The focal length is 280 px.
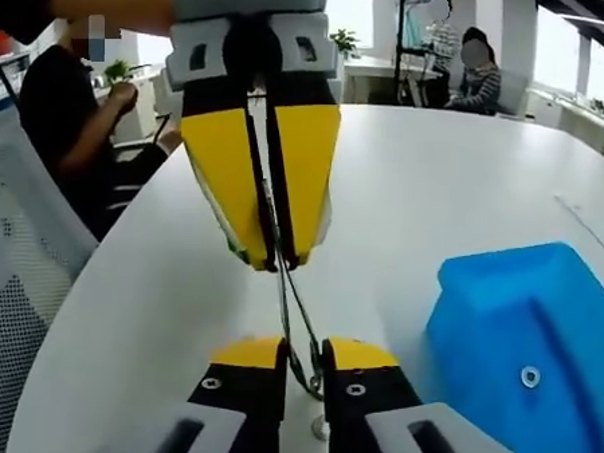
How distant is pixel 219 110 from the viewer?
3.11 inches

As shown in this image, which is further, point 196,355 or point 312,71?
point 196,355

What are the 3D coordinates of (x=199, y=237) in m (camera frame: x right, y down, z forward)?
(-0.091, 0.011, 0.241)

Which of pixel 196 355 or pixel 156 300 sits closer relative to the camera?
pixel 196 355

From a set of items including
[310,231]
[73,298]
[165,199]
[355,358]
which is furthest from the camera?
[165,199]

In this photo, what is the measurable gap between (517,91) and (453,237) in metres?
2.251

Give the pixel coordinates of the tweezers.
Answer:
(286, 284)

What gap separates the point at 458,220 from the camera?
25.3cm

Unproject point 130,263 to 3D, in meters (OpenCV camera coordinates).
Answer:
(-0.147, 0.033, 0.211)

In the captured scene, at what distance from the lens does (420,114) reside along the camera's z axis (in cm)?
59.3

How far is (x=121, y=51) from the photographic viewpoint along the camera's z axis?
310.8 cm

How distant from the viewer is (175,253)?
222 millimetres

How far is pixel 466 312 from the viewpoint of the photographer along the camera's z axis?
110 mm

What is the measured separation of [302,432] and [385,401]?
2.96 inches

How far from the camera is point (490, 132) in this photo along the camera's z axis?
1.690ft

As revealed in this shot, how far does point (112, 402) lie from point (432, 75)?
7.772 ft

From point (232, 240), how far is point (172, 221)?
22.2 cm

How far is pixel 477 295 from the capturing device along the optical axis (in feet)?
0.489
